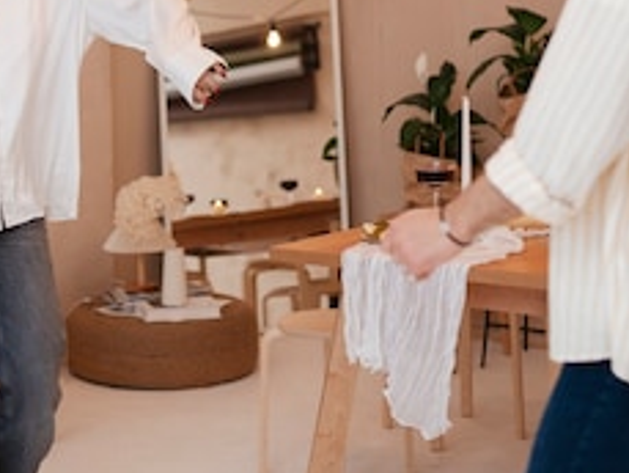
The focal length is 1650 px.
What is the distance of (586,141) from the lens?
2008 millimetres

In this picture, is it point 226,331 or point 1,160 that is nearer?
point 1,160

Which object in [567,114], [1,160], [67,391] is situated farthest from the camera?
[67,391]

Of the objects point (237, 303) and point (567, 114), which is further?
point (237, 303)

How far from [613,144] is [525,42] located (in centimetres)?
471

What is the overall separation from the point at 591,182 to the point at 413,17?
5.22m

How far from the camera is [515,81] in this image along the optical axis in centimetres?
656

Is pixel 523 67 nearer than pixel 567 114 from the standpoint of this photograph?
No

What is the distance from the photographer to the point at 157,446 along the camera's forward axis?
519cm

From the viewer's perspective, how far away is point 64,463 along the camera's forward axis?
4997mm

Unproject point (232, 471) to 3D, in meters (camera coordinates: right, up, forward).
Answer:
(-0.24, -0.69, 4.92)

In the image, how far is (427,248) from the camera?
2.14 m

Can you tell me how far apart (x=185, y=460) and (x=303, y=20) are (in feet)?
8.90

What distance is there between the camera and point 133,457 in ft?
16.6

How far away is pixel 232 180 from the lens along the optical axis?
703 centimetres

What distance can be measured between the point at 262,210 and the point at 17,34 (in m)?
3.60

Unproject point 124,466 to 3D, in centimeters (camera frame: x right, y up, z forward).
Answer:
(-57, -68, 497)

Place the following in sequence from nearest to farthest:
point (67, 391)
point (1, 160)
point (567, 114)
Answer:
point (567, 114) < point (1, 160) < point (67, 391)

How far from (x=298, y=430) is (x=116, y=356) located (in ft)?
2.83

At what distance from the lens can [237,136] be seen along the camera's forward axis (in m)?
7.07

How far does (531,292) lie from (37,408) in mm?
1171

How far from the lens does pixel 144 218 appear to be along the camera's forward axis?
602 cm

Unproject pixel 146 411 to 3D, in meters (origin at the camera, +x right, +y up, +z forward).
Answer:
(-0.57, -0.59, 5.64)
